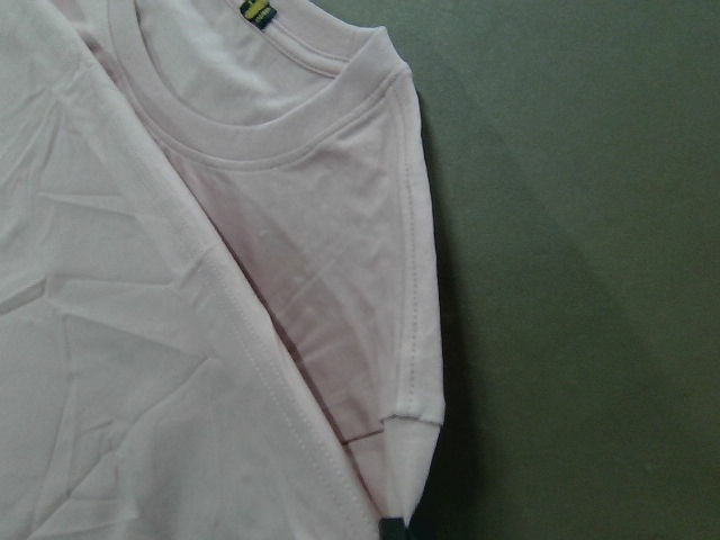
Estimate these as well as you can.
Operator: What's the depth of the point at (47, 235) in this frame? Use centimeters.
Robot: 27.3 cm.
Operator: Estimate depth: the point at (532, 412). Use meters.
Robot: 0.195 m.
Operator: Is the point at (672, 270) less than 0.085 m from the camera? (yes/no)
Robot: No.
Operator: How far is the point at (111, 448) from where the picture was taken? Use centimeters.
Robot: 25.2 cm.
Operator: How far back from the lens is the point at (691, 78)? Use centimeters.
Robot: 18.5 cm.
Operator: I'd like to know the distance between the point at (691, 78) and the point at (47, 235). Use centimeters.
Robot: 30.1 cm.
